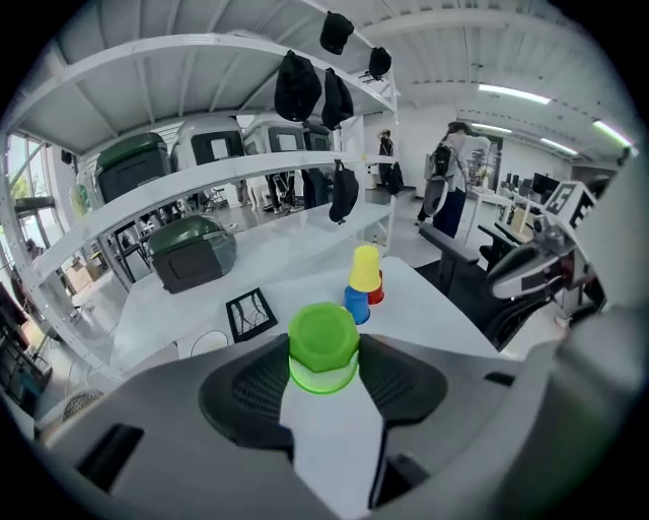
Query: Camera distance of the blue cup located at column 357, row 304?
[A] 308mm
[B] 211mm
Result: [A] 308mm
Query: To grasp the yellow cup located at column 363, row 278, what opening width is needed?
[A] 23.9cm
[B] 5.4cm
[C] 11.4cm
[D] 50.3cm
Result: [B] 5.4cm
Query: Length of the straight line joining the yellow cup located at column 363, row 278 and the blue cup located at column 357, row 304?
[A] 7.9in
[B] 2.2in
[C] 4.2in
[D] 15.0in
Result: [B] 2.2in
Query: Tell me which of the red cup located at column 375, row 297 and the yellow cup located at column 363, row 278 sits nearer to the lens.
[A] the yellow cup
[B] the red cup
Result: [A] the yellow cup
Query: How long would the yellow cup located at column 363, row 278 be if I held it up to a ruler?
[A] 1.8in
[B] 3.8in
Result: [B] 3.8in
